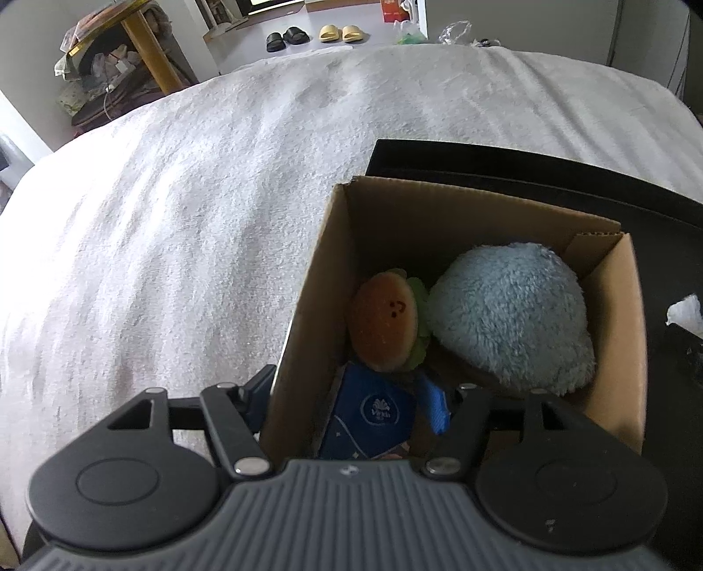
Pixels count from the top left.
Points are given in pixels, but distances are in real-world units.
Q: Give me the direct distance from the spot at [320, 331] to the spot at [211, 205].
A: Around 241 mm.
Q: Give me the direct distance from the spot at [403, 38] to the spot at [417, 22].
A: Around 230 mm.
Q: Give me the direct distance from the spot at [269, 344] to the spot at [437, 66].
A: Around 417 mm.
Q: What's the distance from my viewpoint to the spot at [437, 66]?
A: 361 mm.
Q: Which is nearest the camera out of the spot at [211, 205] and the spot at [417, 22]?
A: Looks like the spot at [211, 205].
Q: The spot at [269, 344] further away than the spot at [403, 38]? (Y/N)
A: N
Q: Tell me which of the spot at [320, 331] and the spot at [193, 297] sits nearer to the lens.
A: It's the spot at [320, 331].
